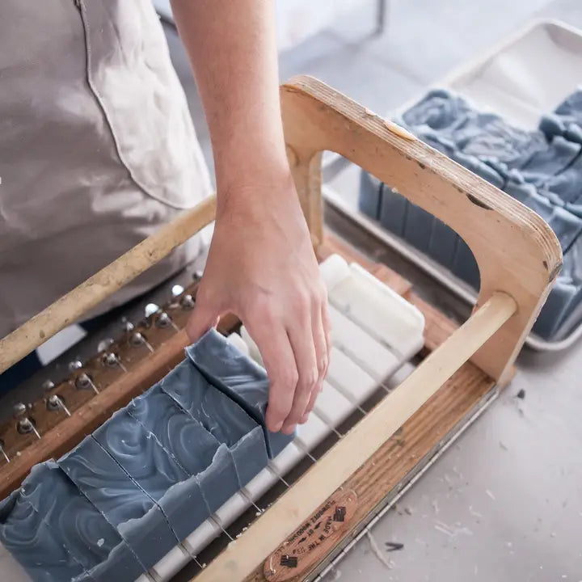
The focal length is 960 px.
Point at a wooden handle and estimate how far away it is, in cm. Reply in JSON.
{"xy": [434, 191], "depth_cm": 61.9}
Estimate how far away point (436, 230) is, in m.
0.820
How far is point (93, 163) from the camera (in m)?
0.660
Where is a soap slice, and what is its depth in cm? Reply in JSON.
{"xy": [120, 501], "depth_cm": 58.4}
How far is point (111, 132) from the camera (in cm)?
65.3
